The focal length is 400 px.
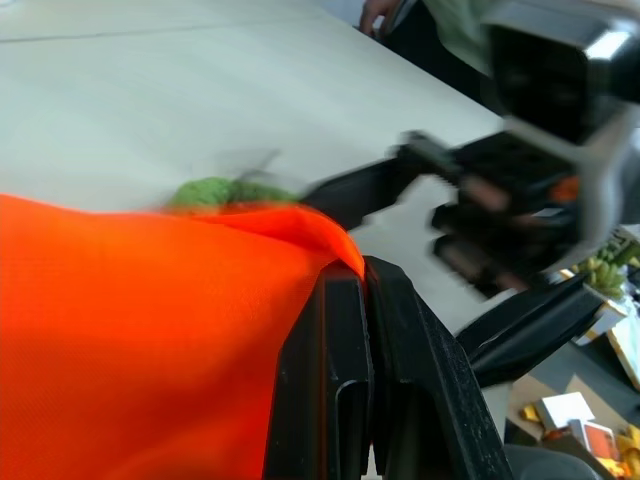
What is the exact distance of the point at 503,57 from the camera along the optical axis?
0.13 m

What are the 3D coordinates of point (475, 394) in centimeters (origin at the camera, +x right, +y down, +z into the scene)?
(2.4, 2.4, 6.0)

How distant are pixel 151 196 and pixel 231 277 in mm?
138

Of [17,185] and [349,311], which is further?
[17,185]

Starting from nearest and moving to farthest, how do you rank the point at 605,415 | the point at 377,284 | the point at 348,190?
the point at 377,284 < the point at 348,190 < the point at 605,415

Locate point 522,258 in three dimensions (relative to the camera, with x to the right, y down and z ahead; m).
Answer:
(0.079, 0.007, 0.152)

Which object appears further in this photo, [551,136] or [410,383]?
[551,136]

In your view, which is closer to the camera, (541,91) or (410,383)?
(410,383)

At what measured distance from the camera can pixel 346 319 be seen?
6.9 centimetres

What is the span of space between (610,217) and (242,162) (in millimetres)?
207

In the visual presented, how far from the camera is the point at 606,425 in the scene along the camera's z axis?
2.614 ft

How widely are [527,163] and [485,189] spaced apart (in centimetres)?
1.7

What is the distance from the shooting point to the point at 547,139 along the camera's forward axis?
14.3cm

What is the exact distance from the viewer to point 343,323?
68mm

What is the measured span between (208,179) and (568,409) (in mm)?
872

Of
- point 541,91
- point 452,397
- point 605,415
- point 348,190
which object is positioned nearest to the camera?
point 452,397

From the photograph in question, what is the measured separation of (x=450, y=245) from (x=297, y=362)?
0.13 m

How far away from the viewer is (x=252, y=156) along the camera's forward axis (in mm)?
279

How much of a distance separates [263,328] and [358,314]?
3.0cm

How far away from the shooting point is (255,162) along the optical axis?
0.27 m

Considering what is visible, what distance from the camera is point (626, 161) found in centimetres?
13.3

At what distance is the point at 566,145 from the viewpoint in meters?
0.14

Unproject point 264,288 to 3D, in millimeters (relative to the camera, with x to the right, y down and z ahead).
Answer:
(-13, 11, 95)
